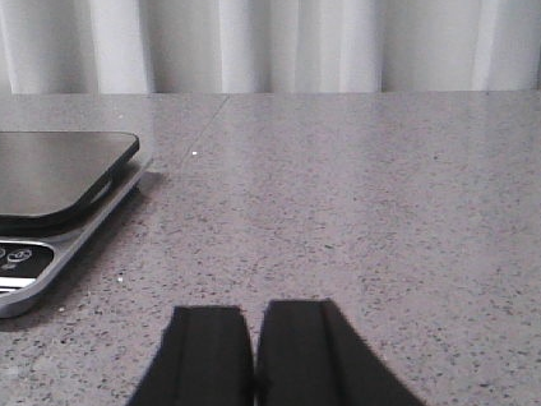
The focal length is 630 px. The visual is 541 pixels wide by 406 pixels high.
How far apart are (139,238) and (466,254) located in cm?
19.5

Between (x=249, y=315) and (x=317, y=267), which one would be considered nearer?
(x=249, y=315)

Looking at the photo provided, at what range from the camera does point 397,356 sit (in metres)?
0.284

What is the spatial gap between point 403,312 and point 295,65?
0.477 meters

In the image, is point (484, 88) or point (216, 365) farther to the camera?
point (484, 88)

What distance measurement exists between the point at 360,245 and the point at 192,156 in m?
0.201

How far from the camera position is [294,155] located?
1.720 ft

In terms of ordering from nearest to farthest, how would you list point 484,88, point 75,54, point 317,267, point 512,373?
point 512,373 → point 317,267 → point 484,88 → point 75,54

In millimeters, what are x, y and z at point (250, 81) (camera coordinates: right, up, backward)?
(-24, 146, -745)

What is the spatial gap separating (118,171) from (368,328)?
0.651ft

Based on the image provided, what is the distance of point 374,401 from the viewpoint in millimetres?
77

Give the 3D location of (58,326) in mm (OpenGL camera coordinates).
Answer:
(-106, -61, -312)

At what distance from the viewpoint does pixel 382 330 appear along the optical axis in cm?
30.4

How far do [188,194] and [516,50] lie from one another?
0.440m

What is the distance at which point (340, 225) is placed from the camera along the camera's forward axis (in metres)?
0.404

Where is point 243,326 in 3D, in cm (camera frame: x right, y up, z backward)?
(-0.4, -1.9, -9.8)

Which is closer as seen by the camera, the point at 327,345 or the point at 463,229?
the point at 327,345

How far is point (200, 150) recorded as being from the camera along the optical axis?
1.782ft

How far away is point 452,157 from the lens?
0.511 m

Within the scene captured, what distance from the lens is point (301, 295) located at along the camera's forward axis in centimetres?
32.9

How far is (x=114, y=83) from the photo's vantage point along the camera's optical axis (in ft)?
2.477

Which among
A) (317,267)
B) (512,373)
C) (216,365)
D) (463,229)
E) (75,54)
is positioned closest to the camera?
(216,365)
